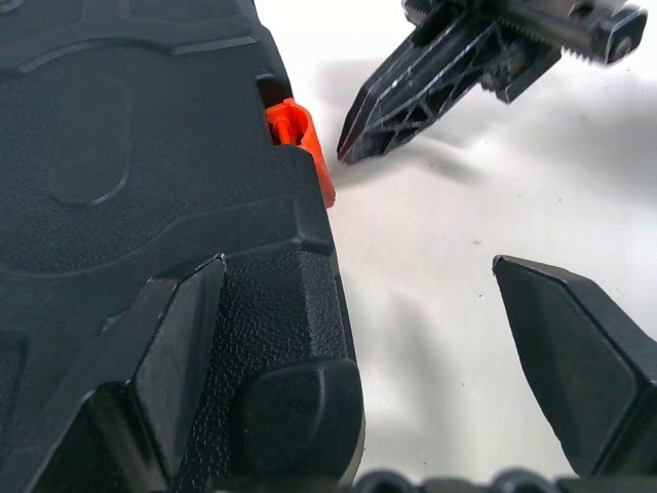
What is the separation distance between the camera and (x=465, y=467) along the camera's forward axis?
0.402ft

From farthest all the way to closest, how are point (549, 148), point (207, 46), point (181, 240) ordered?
point (549, 148)
point (207, 46)
point (181, 240)

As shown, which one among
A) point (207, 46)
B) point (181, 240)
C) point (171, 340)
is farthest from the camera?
point (207, 46)

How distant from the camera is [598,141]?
20.1 centimetres

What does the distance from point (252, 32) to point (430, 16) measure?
0.222 feet

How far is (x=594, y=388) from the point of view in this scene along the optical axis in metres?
0.07

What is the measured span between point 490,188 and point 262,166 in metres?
0.11

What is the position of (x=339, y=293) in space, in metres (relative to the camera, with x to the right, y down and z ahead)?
(0.003, 0.013, 0.118)

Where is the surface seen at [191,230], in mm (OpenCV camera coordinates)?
(-36, -5, 106)

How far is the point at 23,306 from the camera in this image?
96 mm

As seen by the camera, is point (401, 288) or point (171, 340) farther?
point (401, 288)

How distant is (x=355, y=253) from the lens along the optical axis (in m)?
0.17

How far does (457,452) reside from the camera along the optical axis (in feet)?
0.41

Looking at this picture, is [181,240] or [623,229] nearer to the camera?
[181,240]

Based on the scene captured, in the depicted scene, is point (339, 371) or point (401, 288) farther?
point (401, 288)

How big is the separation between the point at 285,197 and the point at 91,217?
0.05 meters

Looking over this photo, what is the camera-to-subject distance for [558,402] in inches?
3.10

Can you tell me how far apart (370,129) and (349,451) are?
118 mm

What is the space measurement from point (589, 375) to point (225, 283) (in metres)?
0.08

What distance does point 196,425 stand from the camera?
79mm

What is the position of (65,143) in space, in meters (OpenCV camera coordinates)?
(-0.080, -0.032, 0.123)

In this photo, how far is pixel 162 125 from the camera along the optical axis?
4.95 inches

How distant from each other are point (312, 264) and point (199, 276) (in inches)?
1.12
